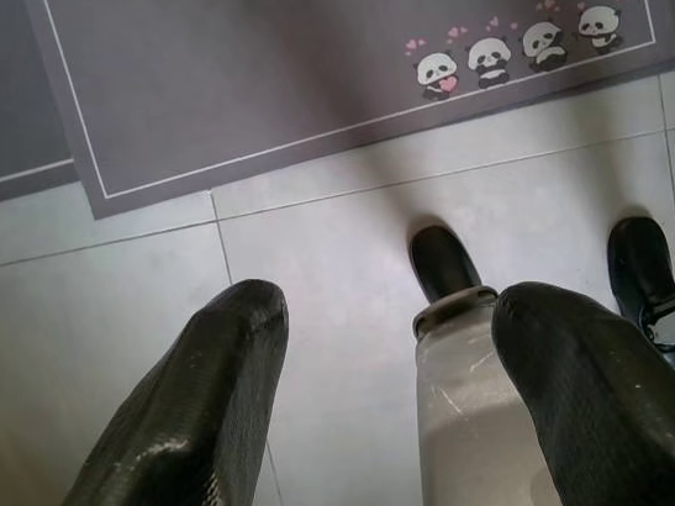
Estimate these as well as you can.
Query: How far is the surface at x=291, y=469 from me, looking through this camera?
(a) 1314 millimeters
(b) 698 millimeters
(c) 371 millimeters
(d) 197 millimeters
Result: b
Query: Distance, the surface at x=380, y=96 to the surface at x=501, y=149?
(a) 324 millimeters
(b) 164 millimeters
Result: b
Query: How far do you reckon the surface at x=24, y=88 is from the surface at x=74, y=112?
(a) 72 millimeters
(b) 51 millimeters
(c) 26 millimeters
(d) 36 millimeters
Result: a
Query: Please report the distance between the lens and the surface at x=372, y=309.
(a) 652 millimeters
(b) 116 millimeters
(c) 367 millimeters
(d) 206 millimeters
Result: a
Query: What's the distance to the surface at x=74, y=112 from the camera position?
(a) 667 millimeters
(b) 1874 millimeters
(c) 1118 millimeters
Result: a
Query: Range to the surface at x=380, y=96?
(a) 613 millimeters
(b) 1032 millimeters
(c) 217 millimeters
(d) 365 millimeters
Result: a
